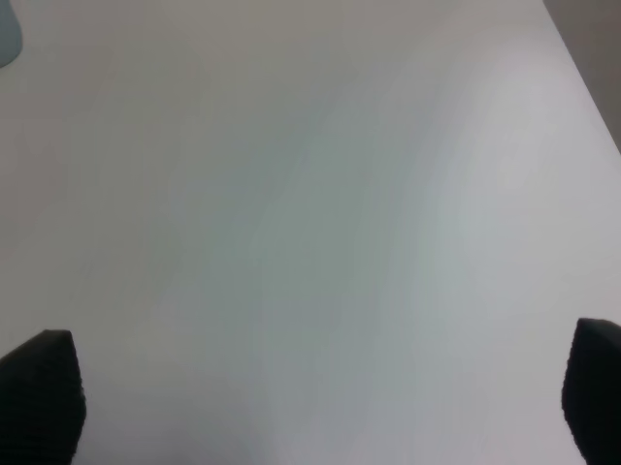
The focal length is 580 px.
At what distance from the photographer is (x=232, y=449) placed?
1.087 ft

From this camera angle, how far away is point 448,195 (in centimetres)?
44.4

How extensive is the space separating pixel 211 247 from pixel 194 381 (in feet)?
0.330

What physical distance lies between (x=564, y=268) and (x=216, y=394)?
24.5 cm

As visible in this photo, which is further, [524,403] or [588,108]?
[588,108]

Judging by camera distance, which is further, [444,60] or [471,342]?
[444,60]

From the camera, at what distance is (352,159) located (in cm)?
46.9

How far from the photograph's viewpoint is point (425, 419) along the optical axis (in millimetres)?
339

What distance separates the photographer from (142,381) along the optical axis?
0.357 metres

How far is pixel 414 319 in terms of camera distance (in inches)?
14.94

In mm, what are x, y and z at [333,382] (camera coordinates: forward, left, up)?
(354, -15, -88)

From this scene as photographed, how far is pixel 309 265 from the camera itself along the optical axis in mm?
406

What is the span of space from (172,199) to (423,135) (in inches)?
8.27

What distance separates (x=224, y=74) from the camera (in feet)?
1.750

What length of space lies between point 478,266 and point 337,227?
0.103m

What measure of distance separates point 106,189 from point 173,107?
0.333 ft

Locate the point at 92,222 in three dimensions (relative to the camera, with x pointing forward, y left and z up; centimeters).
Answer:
(43.0, 15.8, 1.0)

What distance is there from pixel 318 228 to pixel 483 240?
0.386 ft

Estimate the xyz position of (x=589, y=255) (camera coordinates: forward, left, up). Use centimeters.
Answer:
(40.7, -19.4, -1.3)

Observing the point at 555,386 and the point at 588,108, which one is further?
the point at 588,108

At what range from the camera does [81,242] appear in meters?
0.419
